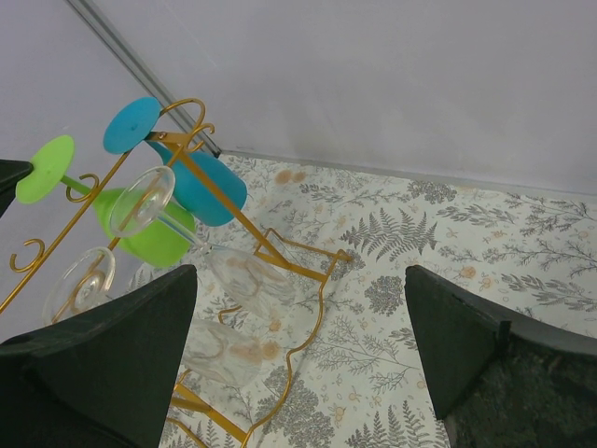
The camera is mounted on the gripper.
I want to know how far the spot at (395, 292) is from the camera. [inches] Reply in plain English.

Roughly 20.6 inches from the viewpoint.

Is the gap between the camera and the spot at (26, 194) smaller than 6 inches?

Nope.

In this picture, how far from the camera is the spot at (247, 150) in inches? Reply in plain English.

It's 34.9 inches away.

